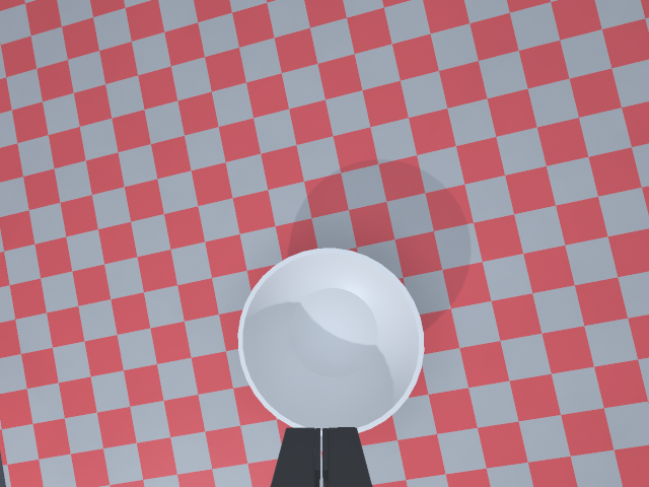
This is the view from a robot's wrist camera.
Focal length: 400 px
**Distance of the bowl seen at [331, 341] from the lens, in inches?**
approx. 10.5 in

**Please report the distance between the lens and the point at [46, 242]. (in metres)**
approx. 0.297 m

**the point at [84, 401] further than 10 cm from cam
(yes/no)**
yes

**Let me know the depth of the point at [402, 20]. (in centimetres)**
approx. 27.0 cm

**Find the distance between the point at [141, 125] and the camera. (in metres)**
approx. 0.290 m

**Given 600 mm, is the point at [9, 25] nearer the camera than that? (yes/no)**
yes

